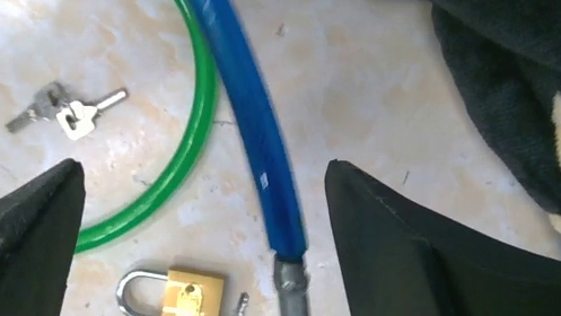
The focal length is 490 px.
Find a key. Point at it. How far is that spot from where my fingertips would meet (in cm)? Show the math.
Where the fingertips would meet: at (209, 170), depth ≈ 14.9 cm
Key: at (51, 99), depth ≈ 28.0 cm
Ahead = object depth - fingertip depth = 28.0 - 14.9 = 13.1 cm
Right of the fingertips ≈ -9.5 cm
Down from the fingertips ≈ -2.2 cm
Distance = √(ahead² + right² + down²) = √(13.1² + (-9.5)² + (-2.2)²) = 16.3 cm
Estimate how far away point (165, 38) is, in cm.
27.8
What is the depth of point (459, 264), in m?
0.07
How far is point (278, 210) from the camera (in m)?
0.15
